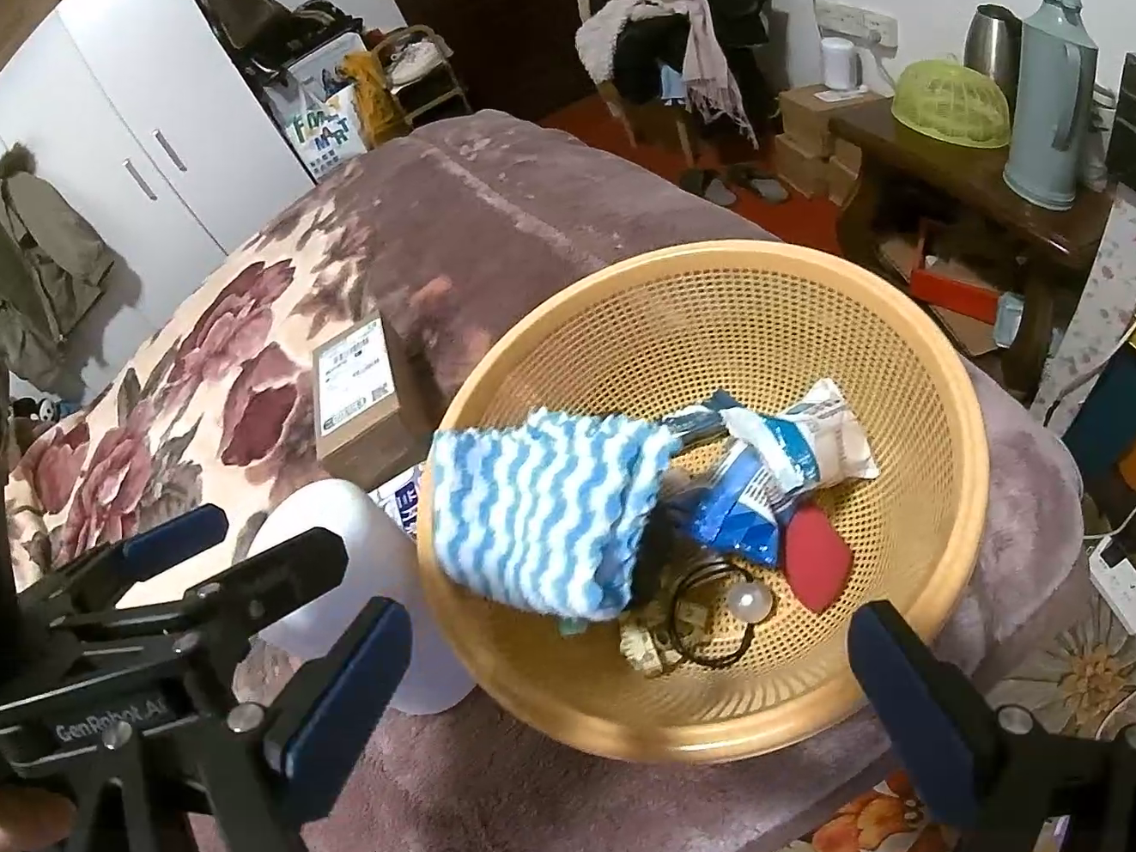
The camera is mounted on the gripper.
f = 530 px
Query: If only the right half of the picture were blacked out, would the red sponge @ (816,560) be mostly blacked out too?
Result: Yes.
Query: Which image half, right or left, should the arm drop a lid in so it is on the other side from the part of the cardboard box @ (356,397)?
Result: Right.
